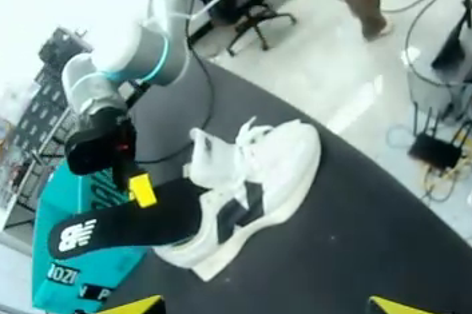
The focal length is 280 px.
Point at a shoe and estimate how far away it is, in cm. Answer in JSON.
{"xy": [257, 179], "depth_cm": 37.3}
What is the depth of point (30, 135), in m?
2.073
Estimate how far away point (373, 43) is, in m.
1.560
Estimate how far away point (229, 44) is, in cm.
244.3
